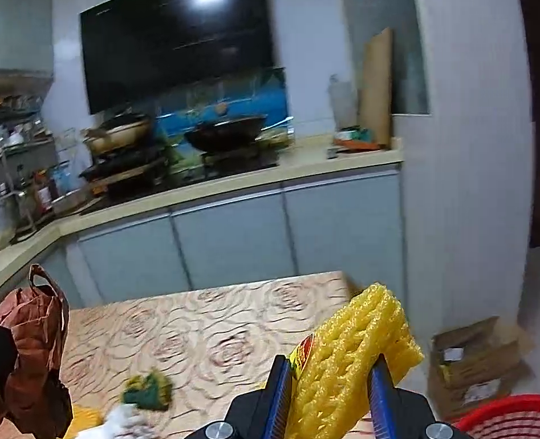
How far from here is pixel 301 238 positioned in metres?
1.143

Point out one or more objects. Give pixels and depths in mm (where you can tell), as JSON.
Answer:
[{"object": "bag", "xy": [31, 363]}, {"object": "yellow foam fruit net", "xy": [341, 374]}, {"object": "yellow scrap", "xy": [79, 417], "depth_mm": 326}, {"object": "cardboard box", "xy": [475, 357], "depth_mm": 843}, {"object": "green-yellow wad", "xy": [150, 389], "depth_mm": 355}]

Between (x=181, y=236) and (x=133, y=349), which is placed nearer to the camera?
(x=133, y=349)

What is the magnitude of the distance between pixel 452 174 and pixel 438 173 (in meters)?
0.037

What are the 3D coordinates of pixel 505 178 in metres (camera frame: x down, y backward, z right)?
(-0.139, -0.815, 0.639)

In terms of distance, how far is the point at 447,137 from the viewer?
78.8 centimetres

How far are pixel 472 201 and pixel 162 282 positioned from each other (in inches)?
39.80

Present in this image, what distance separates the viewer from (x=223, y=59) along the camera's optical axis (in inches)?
55.30

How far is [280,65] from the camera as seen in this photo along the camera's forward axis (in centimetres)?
150.9

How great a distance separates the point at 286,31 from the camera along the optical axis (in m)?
1.456

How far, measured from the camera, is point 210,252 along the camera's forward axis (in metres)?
1.145

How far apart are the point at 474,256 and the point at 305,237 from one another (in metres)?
0.536

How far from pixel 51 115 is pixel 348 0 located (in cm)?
149.9

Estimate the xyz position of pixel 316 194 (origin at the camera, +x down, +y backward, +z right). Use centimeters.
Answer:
(-7.8, -110.6, 14.6)

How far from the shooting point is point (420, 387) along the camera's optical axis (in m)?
1.045

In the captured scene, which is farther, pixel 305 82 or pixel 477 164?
pixel 305 82

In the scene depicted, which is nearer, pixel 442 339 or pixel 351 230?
pixel 442 339

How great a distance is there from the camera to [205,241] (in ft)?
3.728
